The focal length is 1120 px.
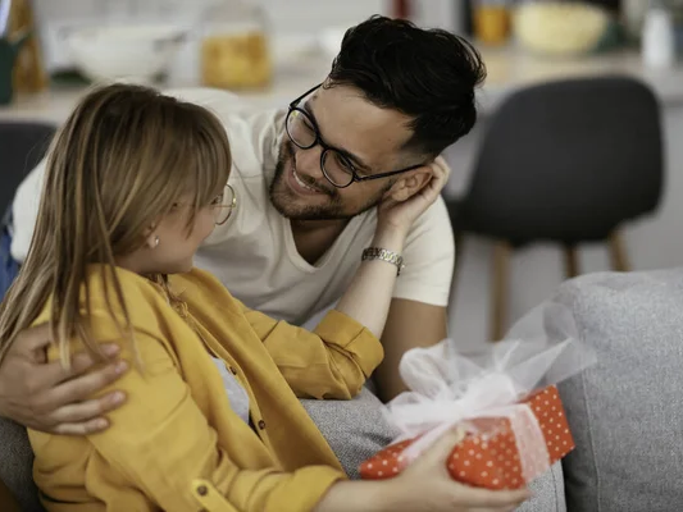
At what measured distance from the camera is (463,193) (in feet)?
10.5

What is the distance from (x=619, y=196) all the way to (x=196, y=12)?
1747 mm

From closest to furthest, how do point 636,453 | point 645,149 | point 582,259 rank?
point 636,453 < point 645,149 < point 582,259

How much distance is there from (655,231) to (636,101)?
33.2 inches

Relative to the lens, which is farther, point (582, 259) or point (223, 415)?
point (582, 259)

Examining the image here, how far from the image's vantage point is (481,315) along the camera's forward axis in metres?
3.44

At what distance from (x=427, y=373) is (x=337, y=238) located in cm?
51

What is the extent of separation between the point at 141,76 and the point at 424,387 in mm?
1870

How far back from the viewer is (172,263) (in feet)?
4.36

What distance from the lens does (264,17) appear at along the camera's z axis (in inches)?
122

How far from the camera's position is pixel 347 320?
167 centimetres

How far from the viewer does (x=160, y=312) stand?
1287 millimetres

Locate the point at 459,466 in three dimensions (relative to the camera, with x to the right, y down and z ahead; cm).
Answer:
(13, 23, 122)

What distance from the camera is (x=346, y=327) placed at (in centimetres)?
166

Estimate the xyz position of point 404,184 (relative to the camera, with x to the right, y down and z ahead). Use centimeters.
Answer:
(10, -11, 176)

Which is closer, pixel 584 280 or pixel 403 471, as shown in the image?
pixel 403 471

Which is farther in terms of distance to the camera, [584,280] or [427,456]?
[584,280]

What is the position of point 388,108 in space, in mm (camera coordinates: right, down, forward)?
(69, -214, 1622)

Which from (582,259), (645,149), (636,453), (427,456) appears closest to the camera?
(427,456)

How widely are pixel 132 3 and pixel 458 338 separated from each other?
163 cm

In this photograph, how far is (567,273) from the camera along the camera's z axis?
3.31 metres

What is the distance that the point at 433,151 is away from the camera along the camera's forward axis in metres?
1.73

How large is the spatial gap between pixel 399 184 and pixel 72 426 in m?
0.71
